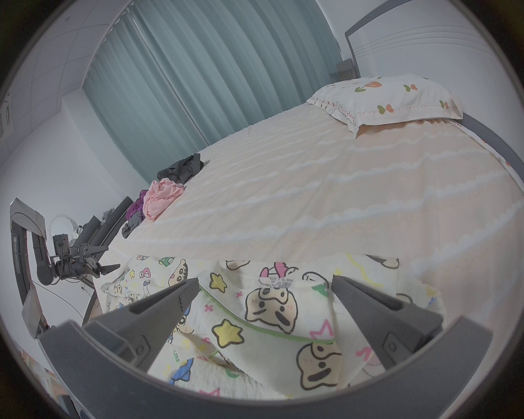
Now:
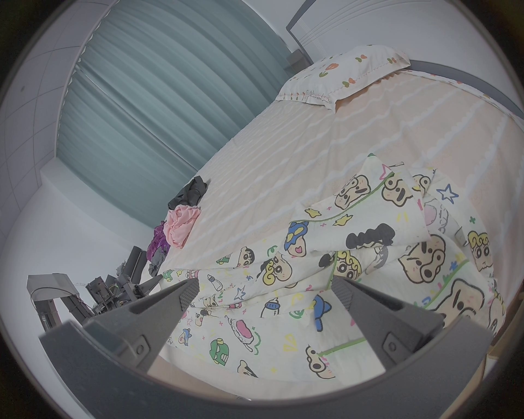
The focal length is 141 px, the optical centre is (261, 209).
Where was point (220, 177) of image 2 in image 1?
[216, 163]
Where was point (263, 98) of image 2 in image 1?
[297, 95]
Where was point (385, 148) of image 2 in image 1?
[390, 216]
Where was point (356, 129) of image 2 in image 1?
[368, 170]
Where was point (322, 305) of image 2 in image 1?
[185, 373]
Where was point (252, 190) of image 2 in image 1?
[227, 194]
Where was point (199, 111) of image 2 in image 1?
[228, 87]
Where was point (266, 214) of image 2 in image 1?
[221, 230]
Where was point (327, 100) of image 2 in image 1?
[352, 121]
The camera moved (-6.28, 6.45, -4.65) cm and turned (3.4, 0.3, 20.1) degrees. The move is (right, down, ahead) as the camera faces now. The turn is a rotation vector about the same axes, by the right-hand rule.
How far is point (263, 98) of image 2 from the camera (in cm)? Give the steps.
In image 1: (297, 95)
Lens distortion: too large to triangulate
Depth by eye ≈ 120.6 cm
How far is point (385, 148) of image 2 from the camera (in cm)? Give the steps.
In image 1: (390, 216)
Lens distortion: too large to triangulate
Depth by eye ≈ 17.4 cm
